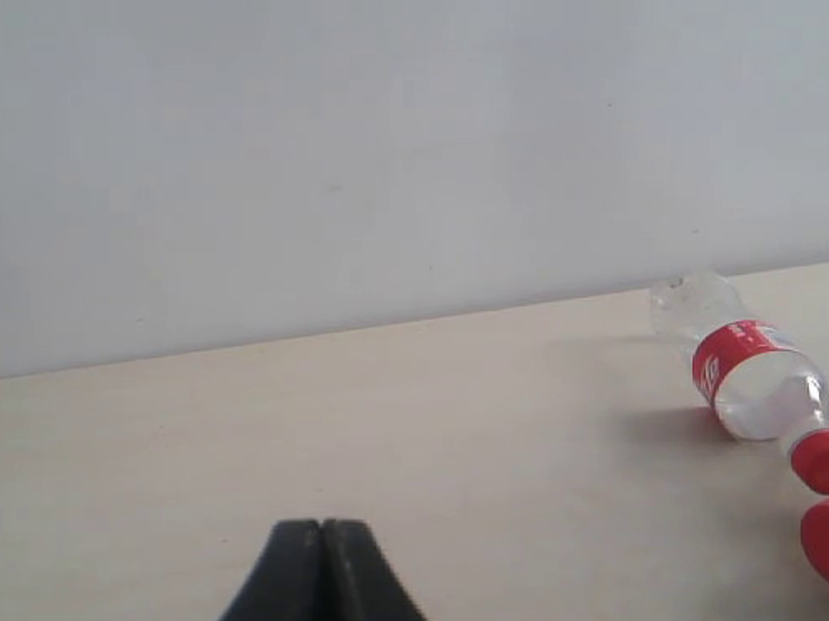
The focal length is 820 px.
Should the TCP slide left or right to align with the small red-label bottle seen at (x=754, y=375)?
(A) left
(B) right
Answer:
B
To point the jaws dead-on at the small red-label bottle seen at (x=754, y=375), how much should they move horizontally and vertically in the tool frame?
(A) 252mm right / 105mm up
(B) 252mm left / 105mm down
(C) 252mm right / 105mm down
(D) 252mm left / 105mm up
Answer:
C
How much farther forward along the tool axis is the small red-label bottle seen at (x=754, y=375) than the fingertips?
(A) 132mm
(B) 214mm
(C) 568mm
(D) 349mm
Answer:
D
